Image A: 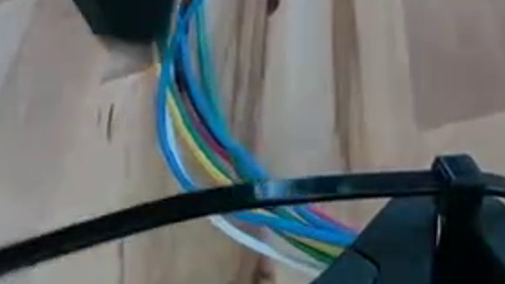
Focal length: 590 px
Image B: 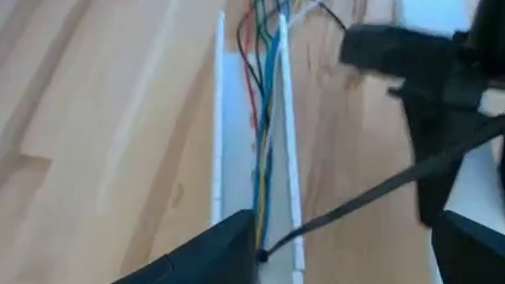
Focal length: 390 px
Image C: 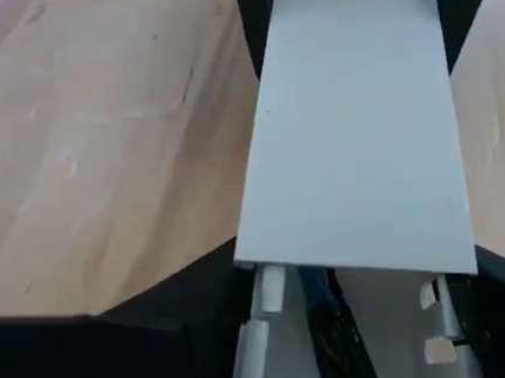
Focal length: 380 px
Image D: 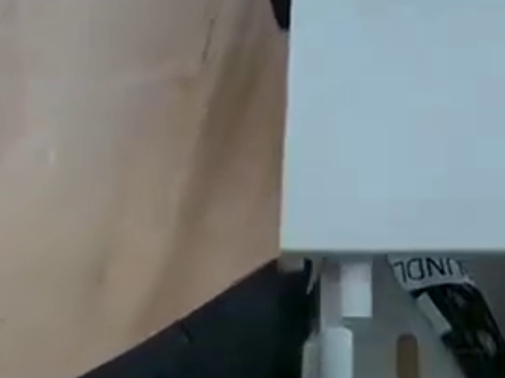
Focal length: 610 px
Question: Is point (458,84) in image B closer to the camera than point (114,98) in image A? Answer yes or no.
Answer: Yes.

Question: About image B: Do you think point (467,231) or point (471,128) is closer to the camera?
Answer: Point (467,231).

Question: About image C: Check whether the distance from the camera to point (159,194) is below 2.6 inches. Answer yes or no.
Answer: No.

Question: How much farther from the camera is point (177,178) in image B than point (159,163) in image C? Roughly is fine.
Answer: 6 inches.

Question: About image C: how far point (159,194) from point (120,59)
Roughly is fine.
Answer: 3 inches.

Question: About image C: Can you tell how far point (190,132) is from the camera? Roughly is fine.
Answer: 6 inches.

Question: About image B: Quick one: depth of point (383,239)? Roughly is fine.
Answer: 11 inches.

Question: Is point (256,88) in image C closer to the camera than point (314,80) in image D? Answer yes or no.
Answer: No.

